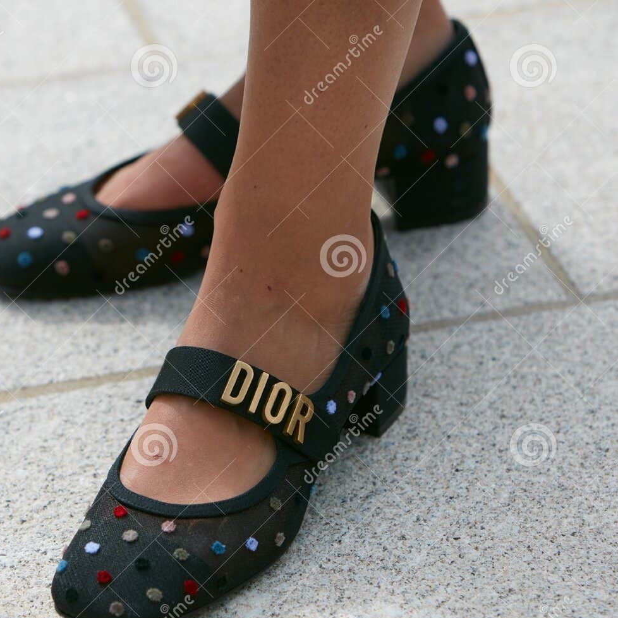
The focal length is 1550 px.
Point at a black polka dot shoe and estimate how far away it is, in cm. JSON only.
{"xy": [181, 236], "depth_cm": 71.9}
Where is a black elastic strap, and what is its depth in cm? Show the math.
Position in the image: (212, 388)
Edge pixels: (165, 358), (335, 441)
Apparent size = √((335 - 165)² + (441 - 358)²) = 189 px
Real size ≈ 7.2 cm
Distance from the camera = focal length × real size / apparent size = 1550 × 7.2 / 189 = 59.0 cm
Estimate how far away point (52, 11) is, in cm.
96.6
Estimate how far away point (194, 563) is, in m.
0.566
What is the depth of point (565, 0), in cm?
95.5
